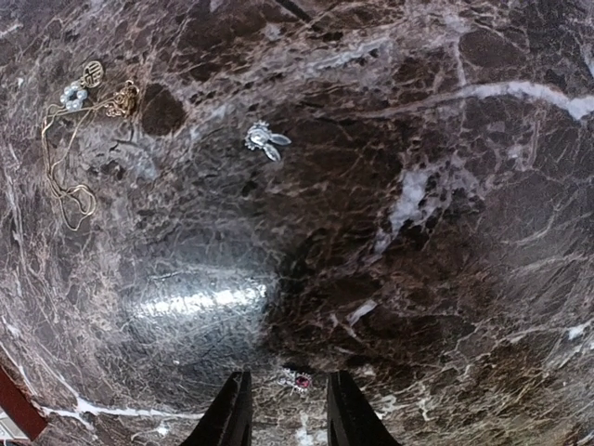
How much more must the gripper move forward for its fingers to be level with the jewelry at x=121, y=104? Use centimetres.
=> ~3.2 centimetres
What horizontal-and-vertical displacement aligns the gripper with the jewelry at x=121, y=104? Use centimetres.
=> 5.4 centimetres left, 8.4 centimetres up
